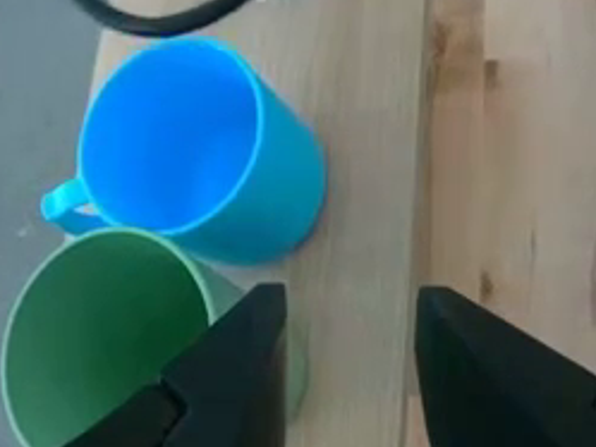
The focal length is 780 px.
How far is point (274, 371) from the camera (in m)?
0.083
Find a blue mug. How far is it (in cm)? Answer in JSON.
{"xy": [204, 170], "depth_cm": 40.2}
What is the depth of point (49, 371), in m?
0.290
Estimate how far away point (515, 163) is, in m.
0.537
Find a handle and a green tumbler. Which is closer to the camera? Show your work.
Handle: at (65, 199), depth: about 35.0 cm
Green tumbler: at (118, 304), depth: about 31.3 cm
Depths: 31.3 < 35.0
Answer: green tumbler
